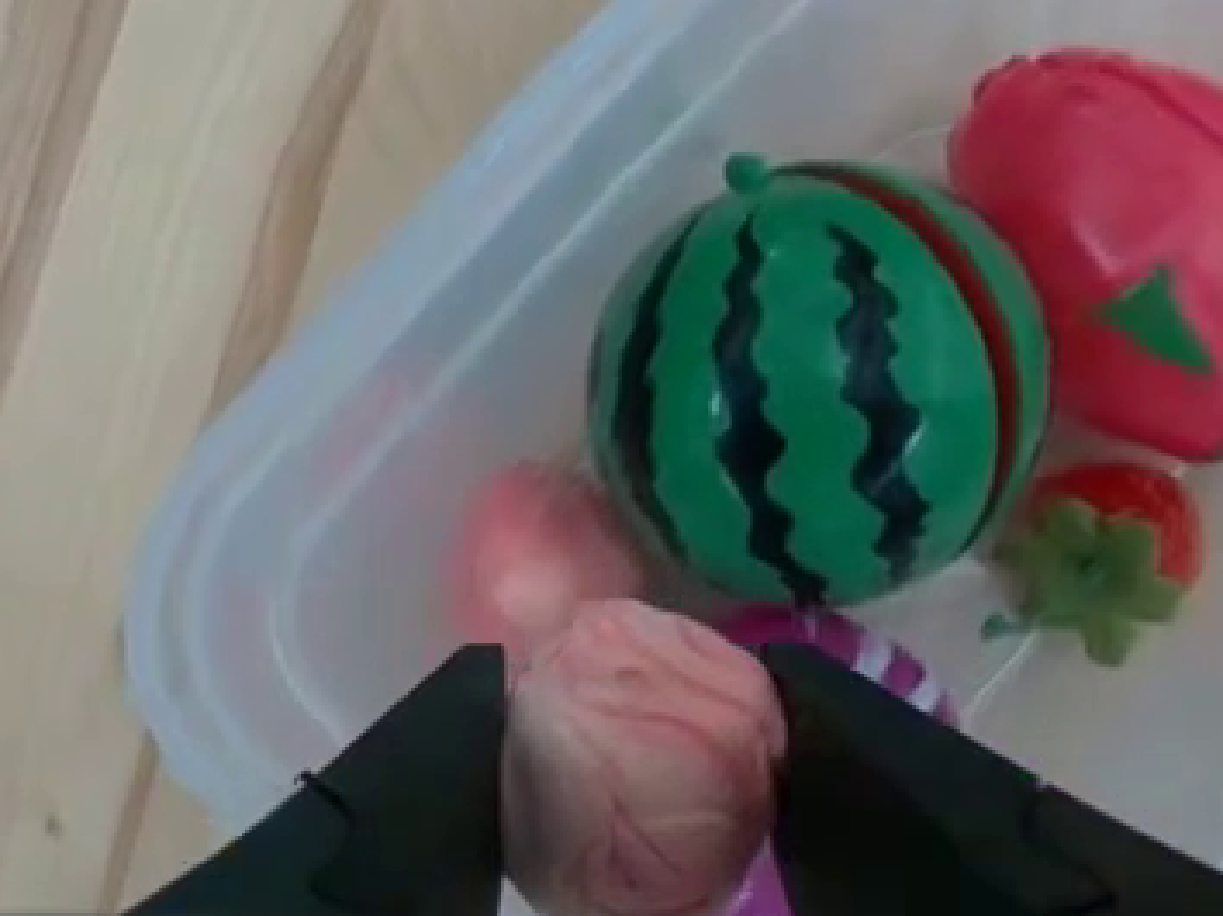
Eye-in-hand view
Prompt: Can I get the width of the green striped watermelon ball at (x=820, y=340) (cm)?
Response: 5.8

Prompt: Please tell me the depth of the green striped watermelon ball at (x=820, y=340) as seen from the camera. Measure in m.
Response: 0.134

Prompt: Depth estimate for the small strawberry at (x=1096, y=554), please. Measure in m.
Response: 0.171

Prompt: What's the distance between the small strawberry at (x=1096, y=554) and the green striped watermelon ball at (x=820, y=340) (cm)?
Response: 7.0

